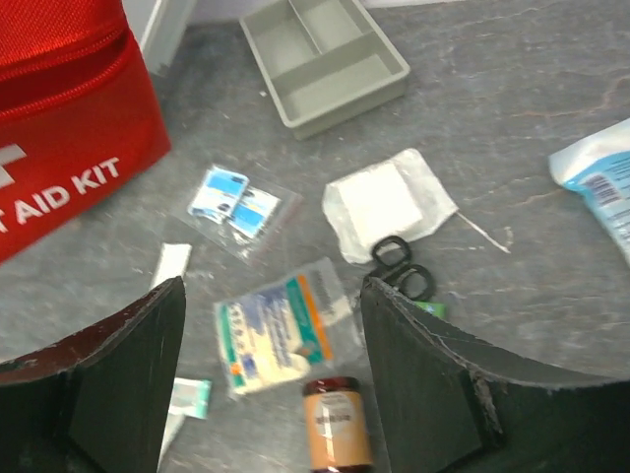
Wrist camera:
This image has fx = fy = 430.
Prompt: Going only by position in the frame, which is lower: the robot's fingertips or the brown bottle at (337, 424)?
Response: the brown bottle at (337, 424)

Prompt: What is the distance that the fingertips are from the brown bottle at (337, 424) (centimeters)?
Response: 19.1 cm

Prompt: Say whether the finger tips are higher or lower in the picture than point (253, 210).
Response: lower

